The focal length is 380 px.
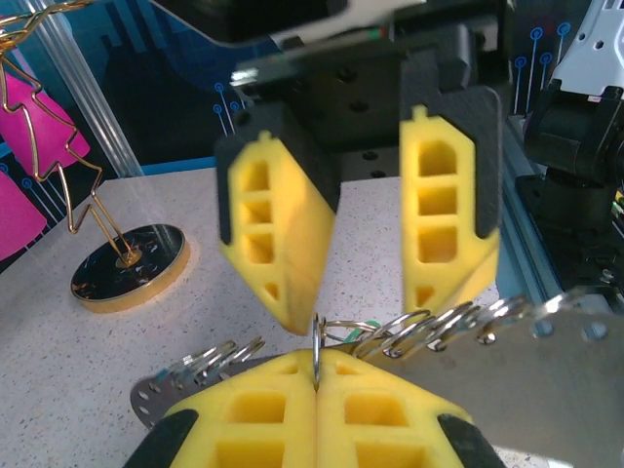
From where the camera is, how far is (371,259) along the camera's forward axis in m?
0.437

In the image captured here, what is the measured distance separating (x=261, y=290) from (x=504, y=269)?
0.340 m

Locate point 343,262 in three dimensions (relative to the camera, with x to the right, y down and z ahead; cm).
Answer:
(3.7, 3.4, 44.4)

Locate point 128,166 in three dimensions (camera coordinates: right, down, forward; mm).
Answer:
(-404, -148, 829)

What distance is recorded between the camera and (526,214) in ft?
1.422

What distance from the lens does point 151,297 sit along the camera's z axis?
46.4cm

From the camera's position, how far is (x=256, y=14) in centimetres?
10.3

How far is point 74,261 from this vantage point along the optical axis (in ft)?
1.871

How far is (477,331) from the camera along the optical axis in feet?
0.281

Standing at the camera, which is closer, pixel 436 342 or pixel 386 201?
pixel 436 342

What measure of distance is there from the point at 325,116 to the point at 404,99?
0.040 m

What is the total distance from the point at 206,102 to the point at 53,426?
1.923 ft

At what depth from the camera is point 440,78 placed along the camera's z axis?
10.4 cm

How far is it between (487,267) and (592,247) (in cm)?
34.9

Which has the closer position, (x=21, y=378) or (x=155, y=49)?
(x=21, y=378)

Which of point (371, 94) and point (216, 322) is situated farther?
point (216, 322)

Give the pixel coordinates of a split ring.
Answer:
(316, 353)

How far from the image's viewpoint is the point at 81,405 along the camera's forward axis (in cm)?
36.0
